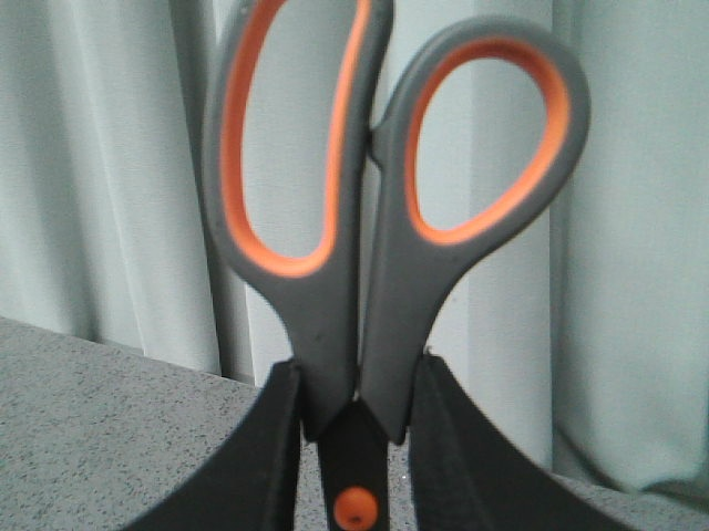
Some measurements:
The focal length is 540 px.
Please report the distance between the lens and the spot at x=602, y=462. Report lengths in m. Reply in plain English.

The spot at x=602, y=462 appears at a camera distance of 0.418 meters.

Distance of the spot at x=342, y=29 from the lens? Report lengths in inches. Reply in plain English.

The distance between the lens and the spot at x=342, y=29 is 14.5 inches.

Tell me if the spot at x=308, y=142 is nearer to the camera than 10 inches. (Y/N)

N

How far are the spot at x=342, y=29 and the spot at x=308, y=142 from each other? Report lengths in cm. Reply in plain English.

A straight line from the spot at x=342, y=29 to the spot at x=308, y=142 would be 7.9 centimeters long.

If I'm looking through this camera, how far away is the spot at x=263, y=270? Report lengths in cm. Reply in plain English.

The estimated depth of the spot at x=263, y=270 from the camera is 10.7 centimeters.

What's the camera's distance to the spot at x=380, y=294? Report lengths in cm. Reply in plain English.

In camera coordinates, the spot at x=380, y=294 has a depth of 10.5 centimeters.

